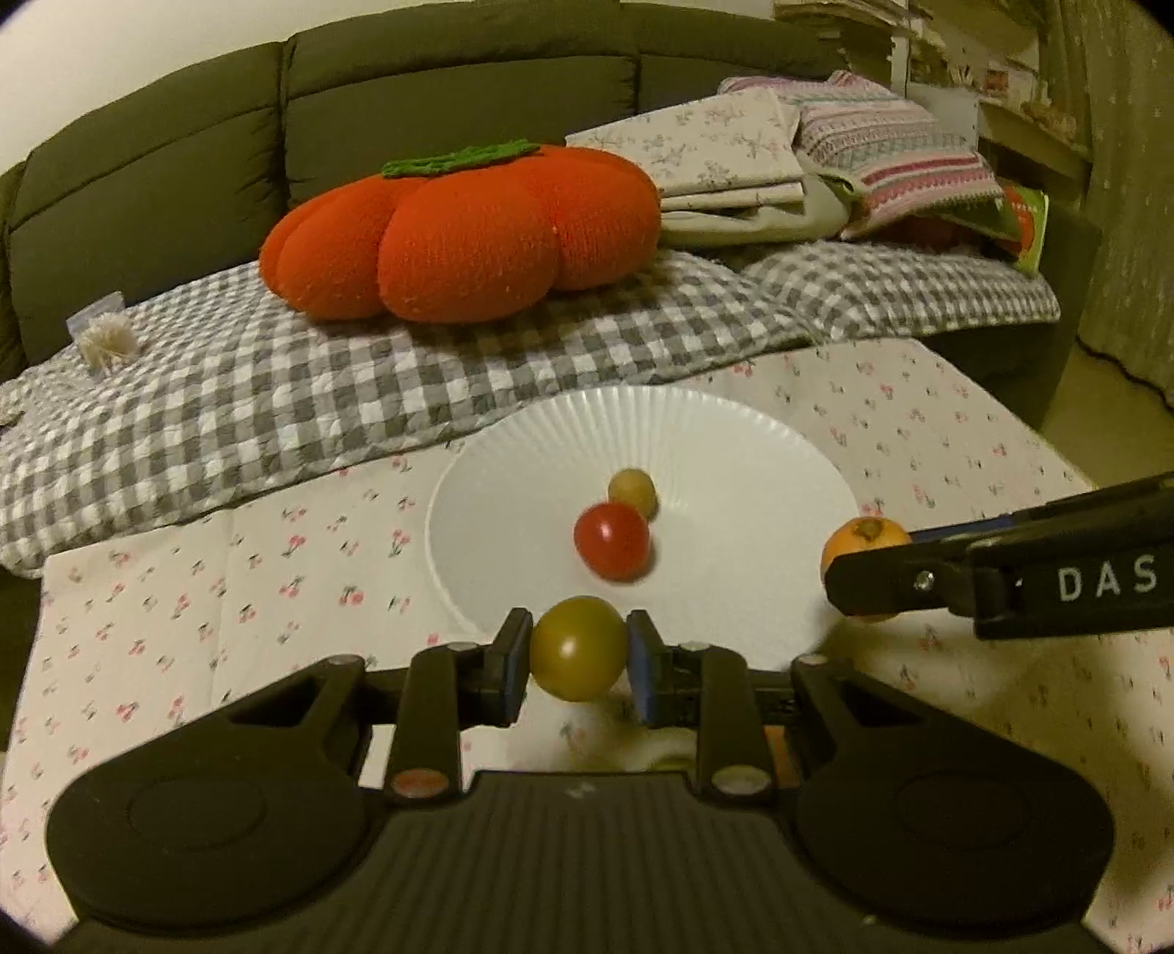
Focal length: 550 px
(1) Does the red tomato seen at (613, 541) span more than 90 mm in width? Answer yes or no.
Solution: No
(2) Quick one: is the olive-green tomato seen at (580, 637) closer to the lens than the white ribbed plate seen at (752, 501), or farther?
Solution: closer
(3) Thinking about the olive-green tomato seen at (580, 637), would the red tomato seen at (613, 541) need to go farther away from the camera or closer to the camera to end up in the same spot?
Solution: closer
